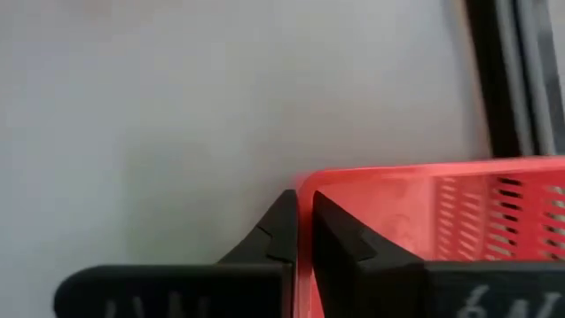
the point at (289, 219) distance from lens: 7.9 cm
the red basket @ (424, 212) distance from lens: 16.8 cm
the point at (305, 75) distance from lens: 15.0 cm
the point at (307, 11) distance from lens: 14.6 cm
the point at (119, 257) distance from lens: 14.4 cm
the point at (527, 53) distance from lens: 16.4 cm
